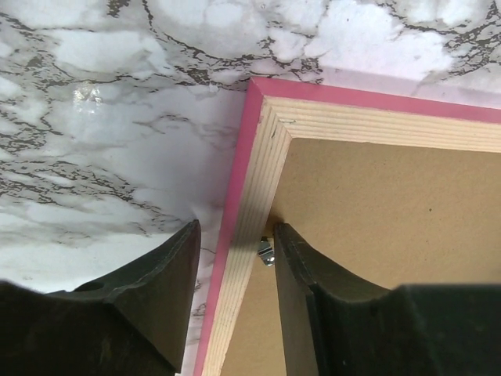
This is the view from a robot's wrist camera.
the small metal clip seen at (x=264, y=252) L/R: Right.
